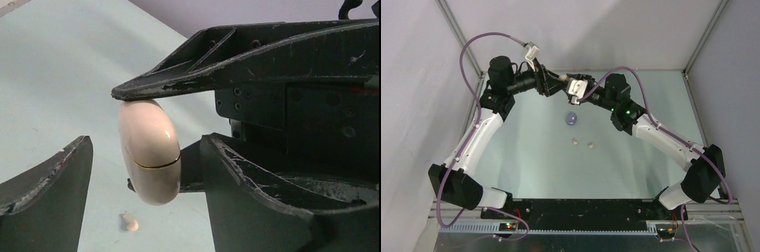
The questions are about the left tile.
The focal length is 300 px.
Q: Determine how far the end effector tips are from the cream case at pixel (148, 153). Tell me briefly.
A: I estimate 2.4 centimeters.
